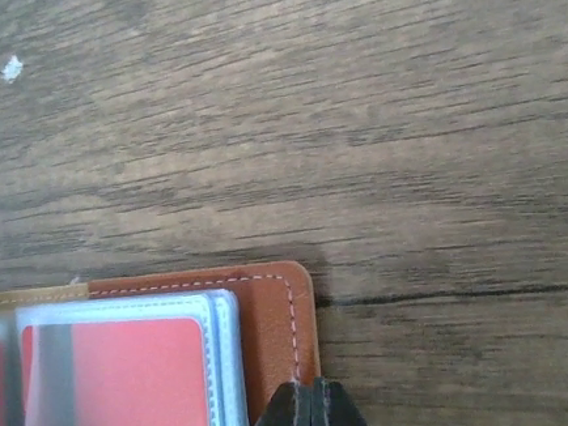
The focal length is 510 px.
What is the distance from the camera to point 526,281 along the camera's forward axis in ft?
0.283

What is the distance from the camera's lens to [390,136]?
0.323ft

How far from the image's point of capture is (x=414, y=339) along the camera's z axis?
94mm

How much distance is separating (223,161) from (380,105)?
0.037m

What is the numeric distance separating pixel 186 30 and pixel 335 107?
4.3 centimetres

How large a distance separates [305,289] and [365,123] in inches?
1.38

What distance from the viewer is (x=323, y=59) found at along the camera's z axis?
0.106 meters

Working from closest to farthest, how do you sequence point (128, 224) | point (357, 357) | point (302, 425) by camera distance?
point (302, 425) → point (357, 357) → point (128, 224)

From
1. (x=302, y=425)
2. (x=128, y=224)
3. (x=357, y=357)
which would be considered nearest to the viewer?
(x=302, y=425)

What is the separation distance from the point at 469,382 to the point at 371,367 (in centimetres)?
1.8

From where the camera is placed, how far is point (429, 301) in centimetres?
9.4

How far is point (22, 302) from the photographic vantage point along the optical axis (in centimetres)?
13.3

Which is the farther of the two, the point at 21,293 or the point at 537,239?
the point at 21,293

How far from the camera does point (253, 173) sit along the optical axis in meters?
0.112

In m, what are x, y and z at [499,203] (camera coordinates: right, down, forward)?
(0.038, -0.002, 0.089)

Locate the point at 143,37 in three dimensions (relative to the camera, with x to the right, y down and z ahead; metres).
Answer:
(-0.034, -0.043, 0.127)

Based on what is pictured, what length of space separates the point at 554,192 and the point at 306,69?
0.176 ft

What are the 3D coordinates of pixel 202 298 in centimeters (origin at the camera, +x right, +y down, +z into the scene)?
(-1.7, 1.7, 10.4)

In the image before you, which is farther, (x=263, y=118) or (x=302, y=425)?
(x=263, y=118)

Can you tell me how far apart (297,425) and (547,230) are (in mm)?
53

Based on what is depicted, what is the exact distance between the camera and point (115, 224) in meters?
0.128

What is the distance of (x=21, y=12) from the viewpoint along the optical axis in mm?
148
